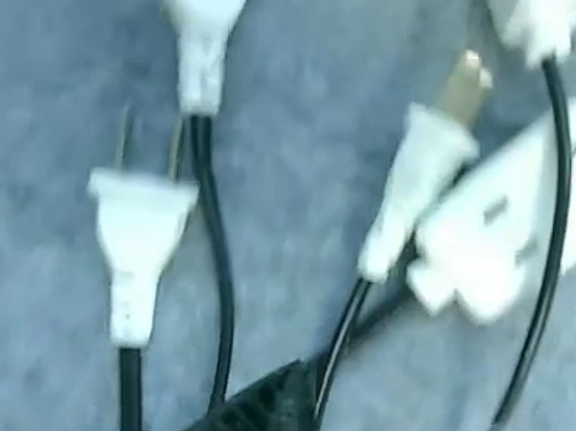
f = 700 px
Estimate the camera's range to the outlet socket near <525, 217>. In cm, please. I'd say 16 centimetres.
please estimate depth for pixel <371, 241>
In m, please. I'd estimate 0.17 metres.
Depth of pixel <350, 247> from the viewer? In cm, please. About 18 centimetres from the camera.
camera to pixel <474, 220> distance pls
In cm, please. Roughly 16 centimetres from the viewpoint.
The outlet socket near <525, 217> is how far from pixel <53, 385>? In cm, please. Roughly 12 centimetres in a straight line.
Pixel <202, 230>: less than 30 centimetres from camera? yes
